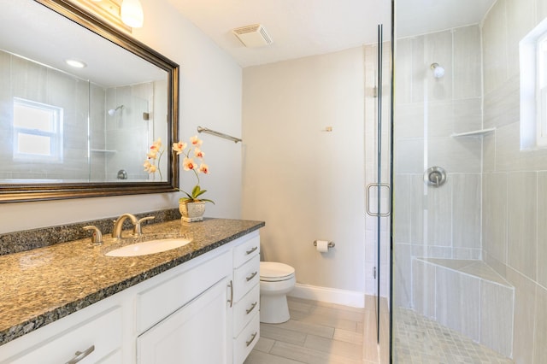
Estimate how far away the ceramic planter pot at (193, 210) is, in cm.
167.4
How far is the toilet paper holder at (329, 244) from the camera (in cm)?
235.2
